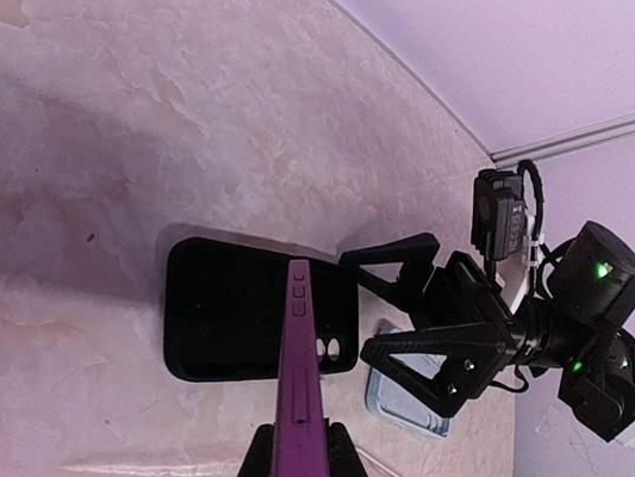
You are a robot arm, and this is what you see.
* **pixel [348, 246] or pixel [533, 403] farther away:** pixel [533, 403]
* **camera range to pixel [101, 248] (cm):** 18.3
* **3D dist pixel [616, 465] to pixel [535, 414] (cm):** 19.4
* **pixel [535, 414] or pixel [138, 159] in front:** pixel [138, 159]
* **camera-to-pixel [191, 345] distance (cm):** 20.6
